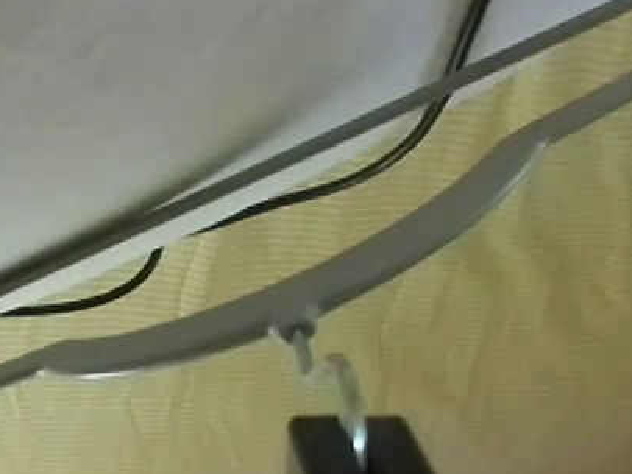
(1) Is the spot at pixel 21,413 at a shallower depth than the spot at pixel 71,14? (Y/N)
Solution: N
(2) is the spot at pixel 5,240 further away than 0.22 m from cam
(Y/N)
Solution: Y
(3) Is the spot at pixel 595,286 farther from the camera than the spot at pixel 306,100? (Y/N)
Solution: Y
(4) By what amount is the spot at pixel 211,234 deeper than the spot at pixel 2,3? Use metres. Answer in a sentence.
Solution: I'd say 0.414 m.
